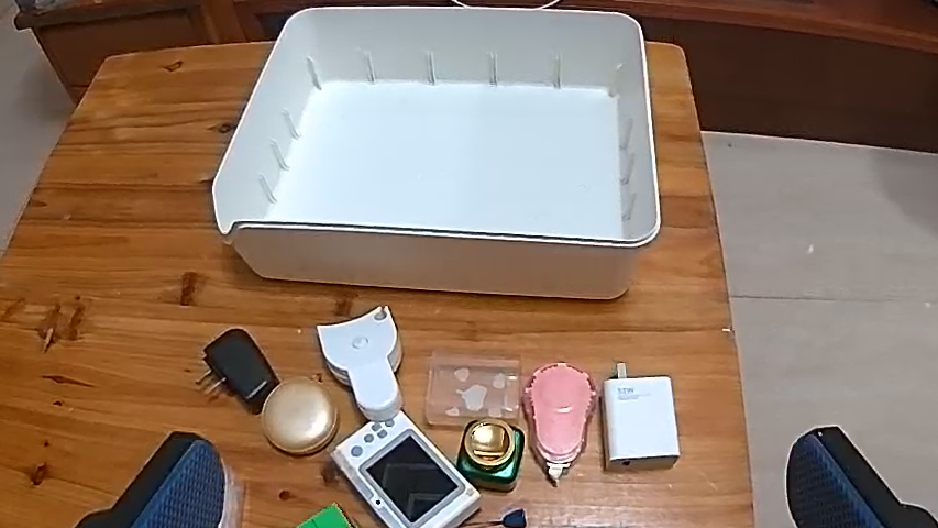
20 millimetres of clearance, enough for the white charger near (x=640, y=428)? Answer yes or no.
No
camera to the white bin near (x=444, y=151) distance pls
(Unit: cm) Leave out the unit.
56.4
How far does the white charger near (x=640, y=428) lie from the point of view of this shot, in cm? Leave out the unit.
40.0
